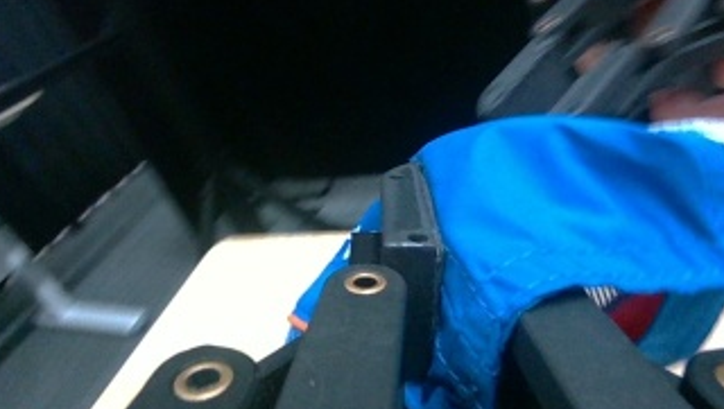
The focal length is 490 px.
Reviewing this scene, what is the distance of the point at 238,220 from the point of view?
5.361ft

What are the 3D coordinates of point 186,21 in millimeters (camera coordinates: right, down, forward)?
(-496, -520, 1382)

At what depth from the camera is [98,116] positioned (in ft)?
7.467

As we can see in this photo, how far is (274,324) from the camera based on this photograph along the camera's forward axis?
1.667 ft

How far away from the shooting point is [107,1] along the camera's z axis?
3.804 ft

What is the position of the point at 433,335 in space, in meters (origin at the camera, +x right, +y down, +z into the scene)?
(0.012, 0.022, 0.083)

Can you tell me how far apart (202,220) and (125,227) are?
2.401 ft

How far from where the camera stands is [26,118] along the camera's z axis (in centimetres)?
199.5

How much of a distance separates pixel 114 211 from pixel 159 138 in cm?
100.7

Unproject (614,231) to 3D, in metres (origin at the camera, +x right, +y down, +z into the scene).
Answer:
(0.040, 0.004, 0.076)

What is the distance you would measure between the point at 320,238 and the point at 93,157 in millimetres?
2064

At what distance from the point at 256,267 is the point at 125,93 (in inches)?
39.13

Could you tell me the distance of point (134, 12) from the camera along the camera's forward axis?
1.213 m

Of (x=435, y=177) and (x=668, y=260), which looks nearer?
(x=668, y=260)

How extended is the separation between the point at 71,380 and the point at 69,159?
3.620 feet

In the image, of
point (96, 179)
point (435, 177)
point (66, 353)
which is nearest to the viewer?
point (435, 177)

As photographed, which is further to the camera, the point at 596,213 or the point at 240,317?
the point at 240,317

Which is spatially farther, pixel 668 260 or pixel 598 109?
pixel 598 109

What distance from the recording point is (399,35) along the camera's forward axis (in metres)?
1.262

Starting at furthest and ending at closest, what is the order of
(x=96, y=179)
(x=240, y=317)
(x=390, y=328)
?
(x=96, y=179)
(x=240, y=317)
(x=390, y=328)

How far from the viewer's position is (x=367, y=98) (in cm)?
142.1

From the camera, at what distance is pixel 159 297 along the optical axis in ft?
5.320

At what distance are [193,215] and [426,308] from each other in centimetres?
160.6
